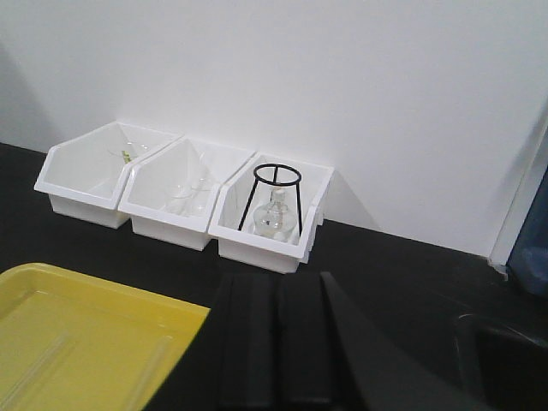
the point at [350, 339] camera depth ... 83mm.
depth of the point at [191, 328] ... 533mm.
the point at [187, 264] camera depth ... 667mm.
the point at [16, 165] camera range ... 907mm.
